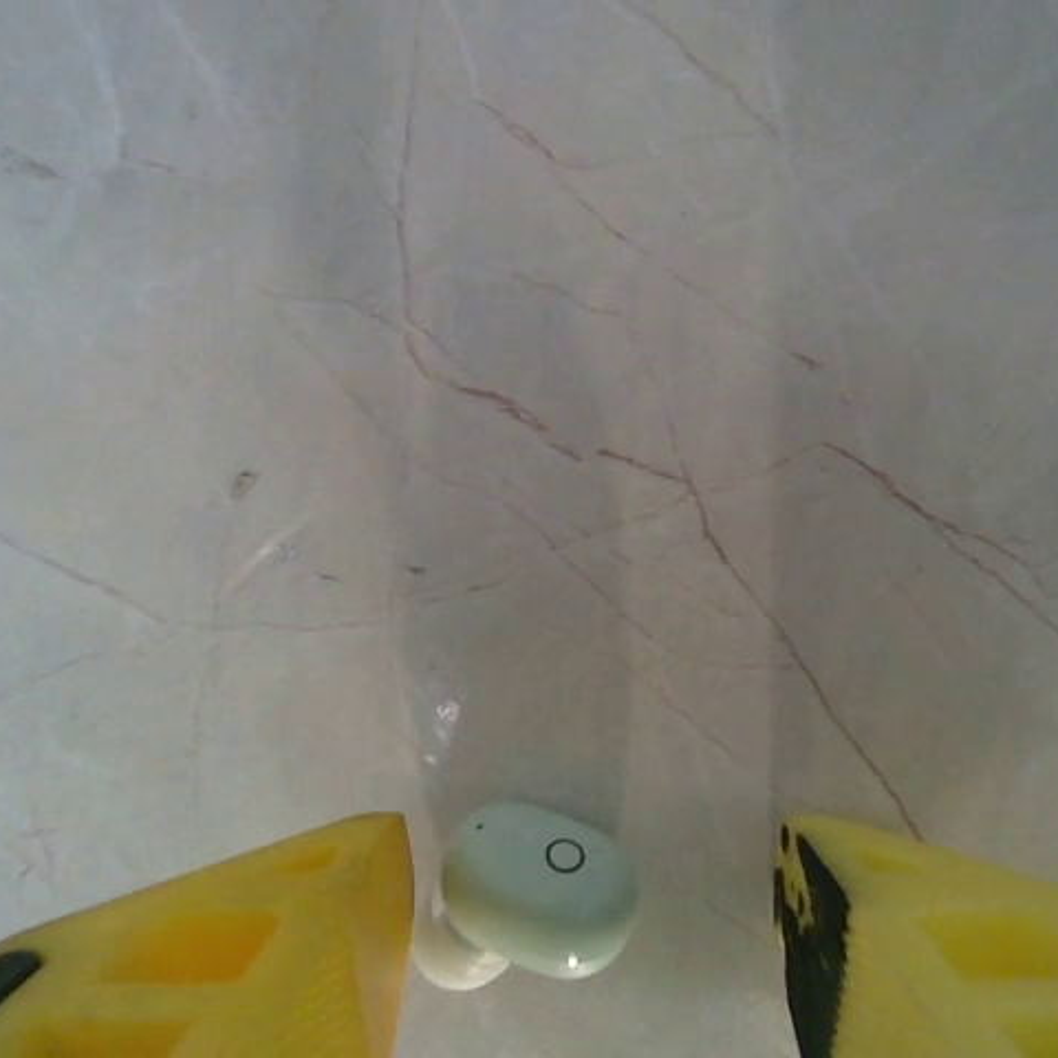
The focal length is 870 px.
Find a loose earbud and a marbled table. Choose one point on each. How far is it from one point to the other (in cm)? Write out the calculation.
Loose earbud: pixel (538, 884), depth ≈ 9.3 cm
Marbled table: pixel (768, 329), depth ≈ 8.8 cm
Gap across the image ≈ 6.3 cm
Depth gap = 9.3 - 8.8 = 0.5 cm
Straight-line distance = √(gap across the image² + depth gap²) = √(6.3² + 0.5²) = 6.3 cm
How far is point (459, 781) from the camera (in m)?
0.102
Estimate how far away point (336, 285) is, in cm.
10.1
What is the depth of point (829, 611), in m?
0.089
